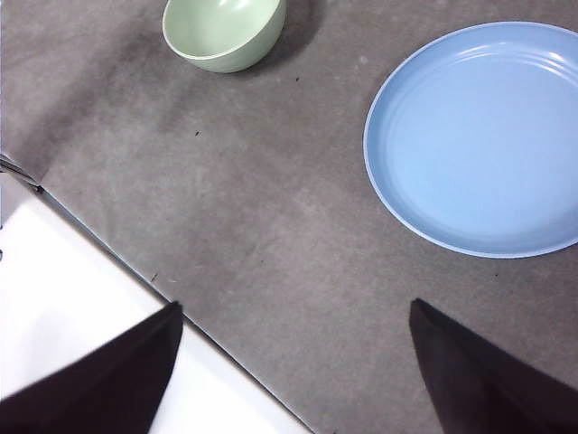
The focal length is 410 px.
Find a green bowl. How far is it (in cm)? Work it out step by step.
Position in the image: (221, 35)
Edge pixels: (164, 36), (278, 36)
Apparent span = 278 - 164 = 114 px
Real span ≈ 12.3 cm
Depth = focal length * real span / apparent span = 410 * 12.3 / 114 = 44.2 cm
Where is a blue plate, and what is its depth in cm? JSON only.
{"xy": [470, 139], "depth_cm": 34.2}
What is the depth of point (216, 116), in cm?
44.6
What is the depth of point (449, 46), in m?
0.367
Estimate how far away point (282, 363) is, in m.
0.339
